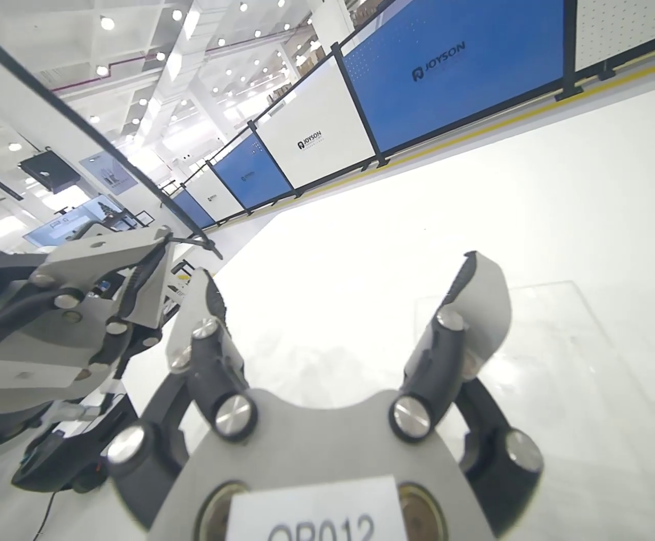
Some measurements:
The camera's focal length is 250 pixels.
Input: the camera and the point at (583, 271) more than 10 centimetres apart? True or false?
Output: True
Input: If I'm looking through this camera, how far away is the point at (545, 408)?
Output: 13.6 centimetres
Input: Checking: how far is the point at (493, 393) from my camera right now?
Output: 15.3 centimetres
